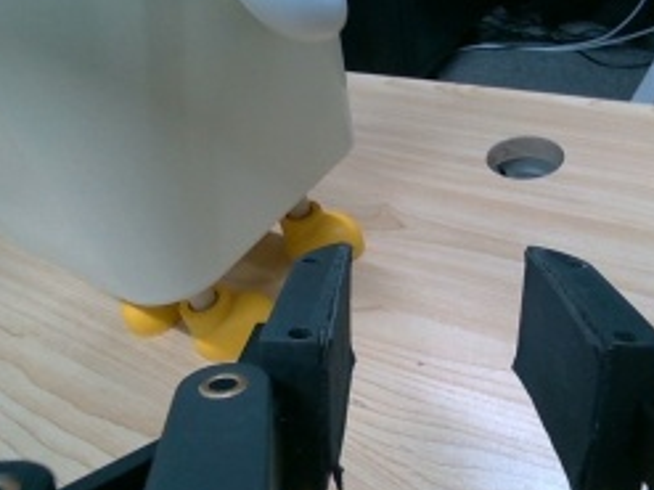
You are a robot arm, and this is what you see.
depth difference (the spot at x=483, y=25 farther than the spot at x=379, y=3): 18 inches
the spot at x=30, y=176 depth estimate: 8 inches
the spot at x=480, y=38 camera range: 78 inches
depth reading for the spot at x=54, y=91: 7 inches
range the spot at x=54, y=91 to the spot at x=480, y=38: 80 inches
